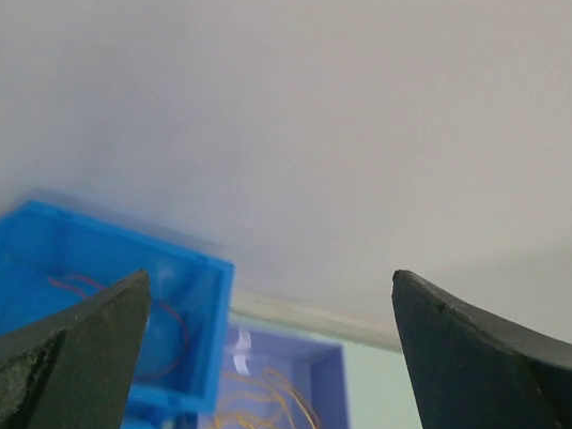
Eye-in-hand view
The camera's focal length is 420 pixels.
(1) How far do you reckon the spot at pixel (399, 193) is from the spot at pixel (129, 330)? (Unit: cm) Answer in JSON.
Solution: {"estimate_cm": 32.1}
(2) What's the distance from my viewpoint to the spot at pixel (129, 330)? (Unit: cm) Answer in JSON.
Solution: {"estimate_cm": 12.5}
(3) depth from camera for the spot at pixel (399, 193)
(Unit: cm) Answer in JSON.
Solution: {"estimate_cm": 40.1}
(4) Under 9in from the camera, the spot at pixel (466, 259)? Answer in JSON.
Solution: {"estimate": false}
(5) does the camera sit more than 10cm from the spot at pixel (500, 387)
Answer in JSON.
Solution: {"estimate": false}
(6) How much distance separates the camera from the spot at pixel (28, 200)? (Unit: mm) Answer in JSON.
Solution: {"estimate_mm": 374}
